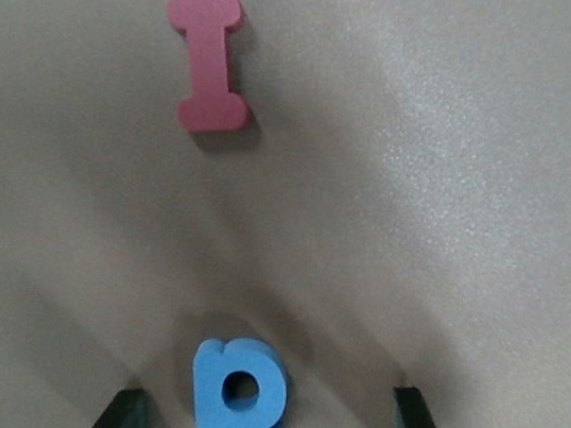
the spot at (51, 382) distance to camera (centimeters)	15.3
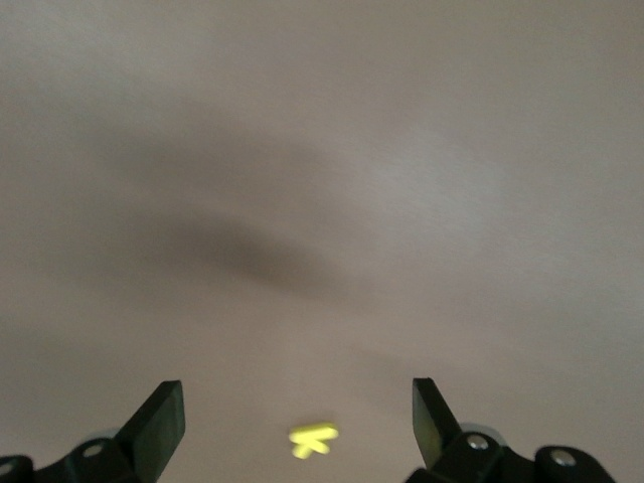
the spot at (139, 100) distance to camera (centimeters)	25.6
